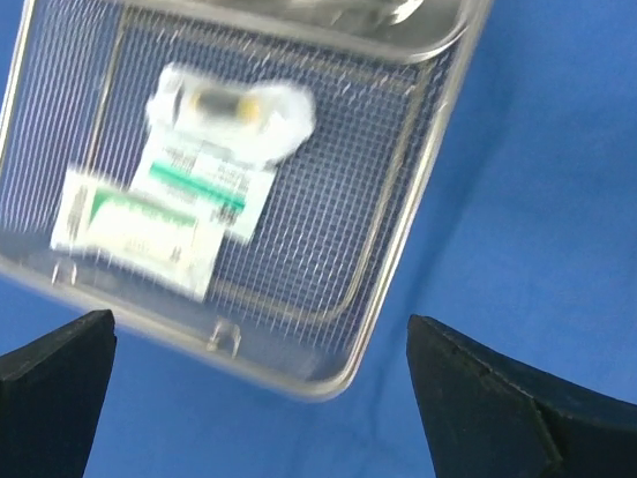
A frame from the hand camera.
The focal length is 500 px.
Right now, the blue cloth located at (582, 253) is 21.9 cm from the gripper tips.
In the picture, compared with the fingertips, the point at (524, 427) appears lower.
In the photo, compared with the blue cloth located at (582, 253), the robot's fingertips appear lower.
